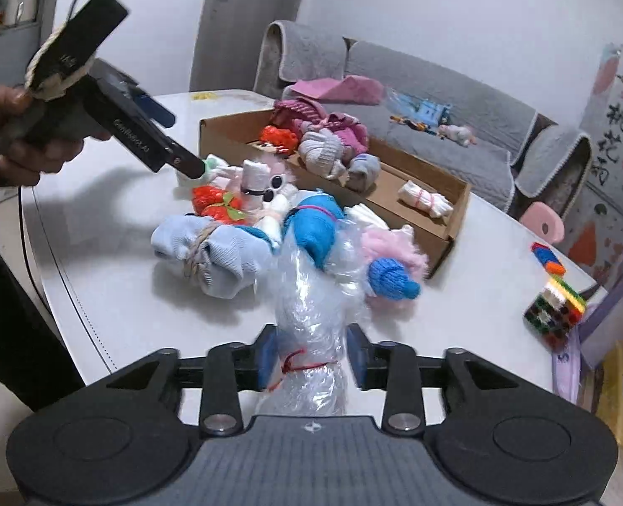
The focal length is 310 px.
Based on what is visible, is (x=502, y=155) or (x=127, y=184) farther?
(x=502, y=155)

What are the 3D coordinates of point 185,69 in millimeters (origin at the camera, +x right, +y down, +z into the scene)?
(-691, -1011, 1397)

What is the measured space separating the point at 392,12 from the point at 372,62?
1.828 ft

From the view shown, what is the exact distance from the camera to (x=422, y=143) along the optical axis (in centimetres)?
107.7

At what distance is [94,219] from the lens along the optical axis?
9.76 inches

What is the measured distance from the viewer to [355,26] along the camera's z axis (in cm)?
146.3

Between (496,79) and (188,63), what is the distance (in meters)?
1.717

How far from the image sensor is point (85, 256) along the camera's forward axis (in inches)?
8.30

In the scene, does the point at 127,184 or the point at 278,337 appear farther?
the point at 127,184

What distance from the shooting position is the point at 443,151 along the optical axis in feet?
3.467

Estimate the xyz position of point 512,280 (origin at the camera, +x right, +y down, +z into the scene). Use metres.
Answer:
(0.256, 0.033, 0.336)

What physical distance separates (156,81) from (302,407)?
5.705 feet

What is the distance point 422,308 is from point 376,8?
208.3cm

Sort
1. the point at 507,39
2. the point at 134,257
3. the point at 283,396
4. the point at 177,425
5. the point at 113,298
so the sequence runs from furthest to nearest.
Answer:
the point at 507,39 → the point at 134,257 → the point at 113,298 → the point at 283,396 → the point at 177,425

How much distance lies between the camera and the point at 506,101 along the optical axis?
120.4 centimetres

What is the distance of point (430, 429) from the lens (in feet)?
0.174

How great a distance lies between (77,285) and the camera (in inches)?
7.35
